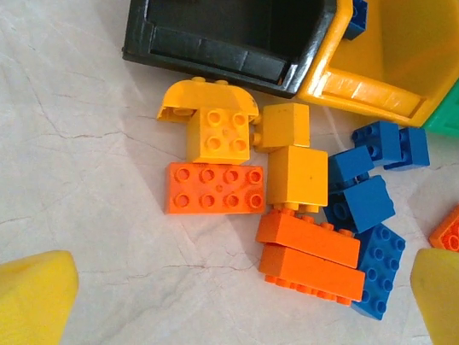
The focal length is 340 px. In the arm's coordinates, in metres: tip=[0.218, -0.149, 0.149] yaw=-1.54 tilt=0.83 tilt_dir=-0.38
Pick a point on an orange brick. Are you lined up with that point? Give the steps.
Orange brick: at (200, 187)
Going straight down, the gripper lands at: (157, 254)
Gap right in the picture ≈ 0.020 m
Gap up in the picture ≈ 0.040 m
Picture right, in the arm's axes = (cos(yaw), sin(yaw)) = (cos(-1.54), sin(-1.54)) = (0.031, -1.000)
Picture up, in the arm's axes = (-sin(yaw), cos(yaw)) = (1.000, 0.031)
Move = gap right · picture right + gap up · picture up = 0.020 · (0.031, -1.000) + 0.040 · (1.000, 0.031) = (0.041, -0.019) m
Goal = tip + move = (0.218, -0.149) + (0.041, -0.019) = (0.259, -0.168) m
Length of the move = √(0.041² + (-0.019)²) = 0.045 m
Lined up (within 0.02 m)? 0.045 ≥ 0.02, so no
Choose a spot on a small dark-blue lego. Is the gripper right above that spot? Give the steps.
Small dark-blue lego: at (383, 247)
Going straight down, the gripper lands at: (157, 254)
Gap right in the picture ≈ 0.164 m
Gap up in the picture ≈ 0.003 m
Picture right, in the arm's axes = (cos(yaw), sin(yaw)) = (cos(-1.54), sin(-1.54)) = (0.031, -1.000)
Picture up, in the arm's axes = (-sin(yaw), cos(yaw)) = (1.000, 0.031)
Move = gap right · picture right + gap up · picture up = 0.164 · (0.031, -1.000) + 0.003 · (1.000, 0.031) = (0.008, -0.164) m
Goal = tip + move = (0.218, -0.149) + (0.008, -0.164) = (0.226, -0.313) m
Length of the move = √(0.008² + (-0.164)²) = 0.164 m
Lined up (within 0.02 m)? 0.164 ≥ 0.02, so no
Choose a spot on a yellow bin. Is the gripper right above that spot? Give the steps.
Yellow bin: at (392, 73)
Going straight down, the gripper lands at: (157, 254)
Gap right in the picture ≈ 0.200 m
Gap up in the picture ≈ 0.155 m
Picture right, in the arm's axes = (cos(yaw), sin(yaw)) = (cos(-1.54), sin(-1.54)) = (0.031, -1.000)
Picture up, in the arm's axes = (-sin(yaw), cos(yaw)) = (1.000, 0.031)
Move = gap right · picture right + gap up · picture up = 0.200 · (0.031, -1.000) + 0.155 · (1.000, 0.031) = (0.161, -0.195) m
Goal = tip + move = (0.218, -0.149) + (0.161, -0.195) = (0.379, -0.344) m
Length of the move = √(0.161² + (-0.195)²) = 0.253 m
Lined up (within 0.02 m)? 0.253 ≥ 0.02, so no
